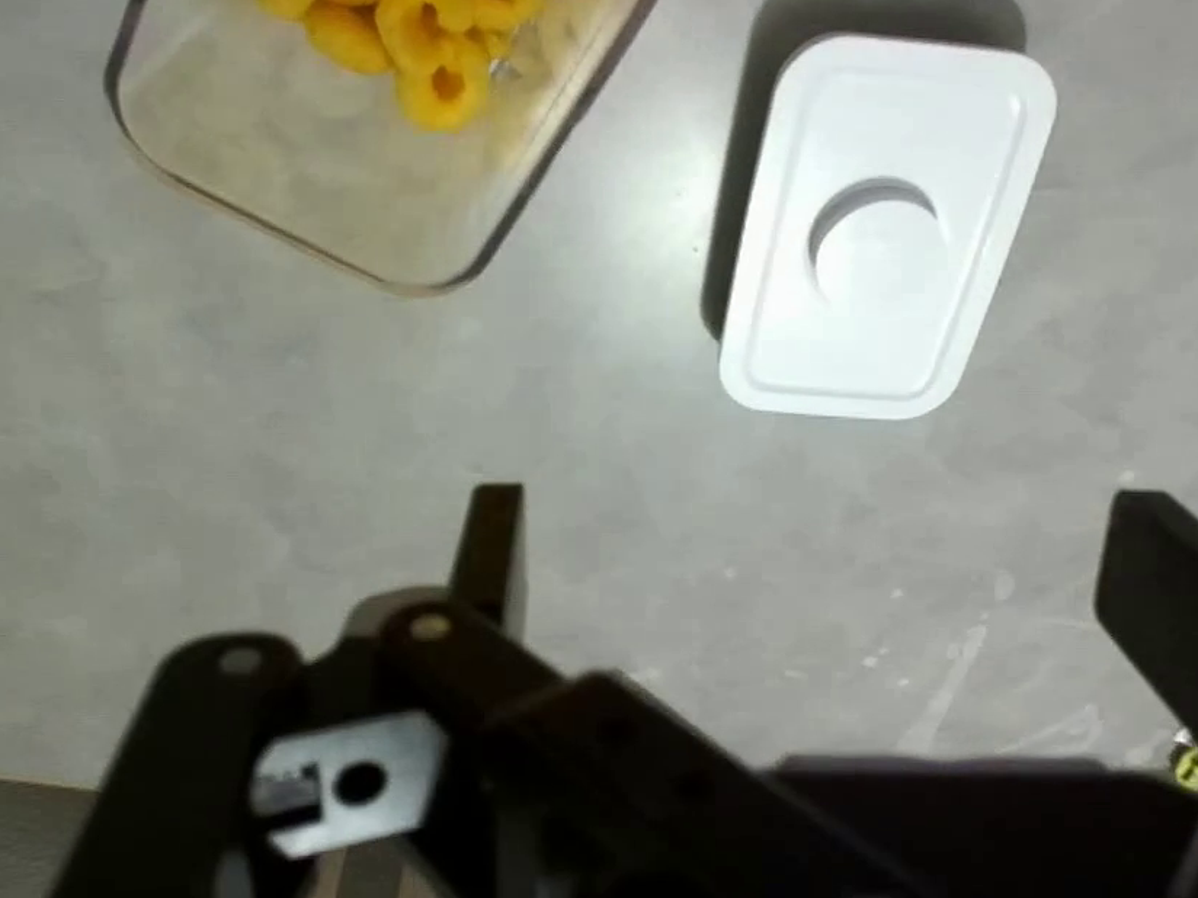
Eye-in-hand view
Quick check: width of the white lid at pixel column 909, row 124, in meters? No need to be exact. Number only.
0.11

